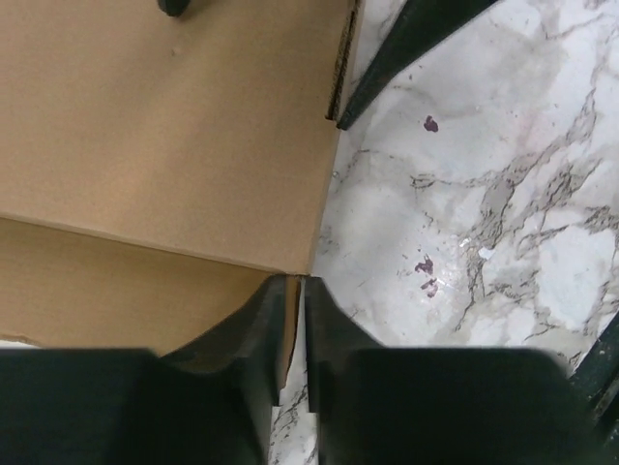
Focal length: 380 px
left shift needed to align gripper with the box near <168, 150>?
A. Yes
B. No
Answer: A
Please report the distance between the lens and the box near <168, 150>.
A. 77 millimetres
B. 41 millimetres
C. 145 millimetres
Answer: C
